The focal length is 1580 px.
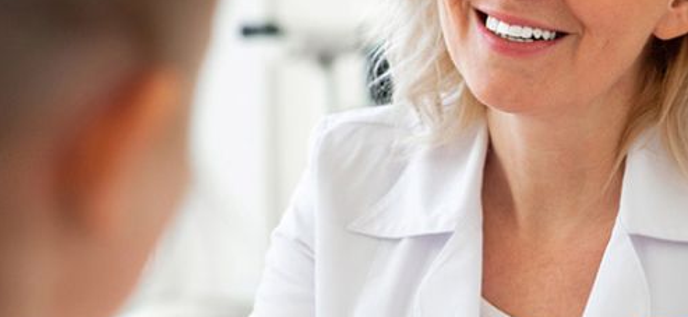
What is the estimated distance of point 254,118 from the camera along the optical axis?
3428 millimetres

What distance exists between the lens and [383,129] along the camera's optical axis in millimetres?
1602

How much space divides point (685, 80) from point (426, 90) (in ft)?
0.85

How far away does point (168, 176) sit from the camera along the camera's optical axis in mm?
616

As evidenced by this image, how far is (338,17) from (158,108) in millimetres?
2869

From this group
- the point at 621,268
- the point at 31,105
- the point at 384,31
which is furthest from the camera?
the point at 384,31

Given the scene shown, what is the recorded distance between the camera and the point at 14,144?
53cm

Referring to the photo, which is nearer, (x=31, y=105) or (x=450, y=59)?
(x=31, y=105)

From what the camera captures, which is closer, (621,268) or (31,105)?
(31,105)

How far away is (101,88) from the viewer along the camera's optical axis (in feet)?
1.81

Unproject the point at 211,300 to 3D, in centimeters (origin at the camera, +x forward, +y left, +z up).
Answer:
(336, 28, -30)

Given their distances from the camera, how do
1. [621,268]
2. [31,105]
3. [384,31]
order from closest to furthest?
[31,105] < [621,268] < [384,31]

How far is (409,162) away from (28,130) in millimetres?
1047

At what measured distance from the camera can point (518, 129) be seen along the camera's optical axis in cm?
150

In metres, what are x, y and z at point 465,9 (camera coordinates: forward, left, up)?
(1.47, -0.11, 0.14)

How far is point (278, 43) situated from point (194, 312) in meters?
0.58

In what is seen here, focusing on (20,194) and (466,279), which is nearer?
(20,194)

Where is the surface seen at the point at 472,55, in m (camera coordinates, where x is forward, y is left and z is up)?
(1.44, -0.12, 0.09)

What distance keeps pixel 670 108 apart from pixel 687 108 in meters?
0.02

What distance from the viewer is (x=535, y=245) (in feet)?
4.87

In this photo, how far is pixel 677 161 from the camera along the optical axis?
1447mm

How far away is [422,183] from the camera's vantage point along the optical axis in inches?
60.3

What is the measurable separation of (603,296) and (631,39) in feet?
0.80
